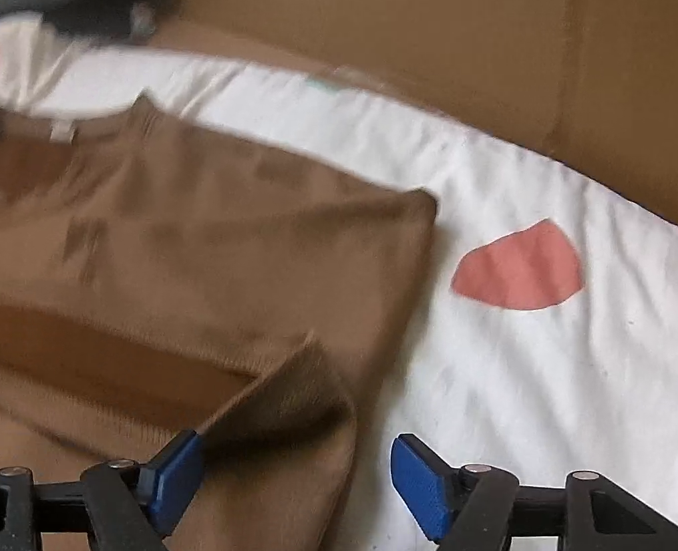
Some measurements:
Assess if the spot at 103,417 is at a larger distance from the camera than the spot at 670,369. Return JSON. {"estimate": false}
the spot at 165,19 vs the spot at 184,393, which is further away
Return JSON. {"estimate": "spot at 165,19"}
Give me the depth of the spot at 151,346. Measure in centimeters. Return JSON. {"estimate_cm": 20.3}
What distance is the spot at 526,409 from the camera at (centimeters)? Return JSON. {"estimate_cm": 19.4}
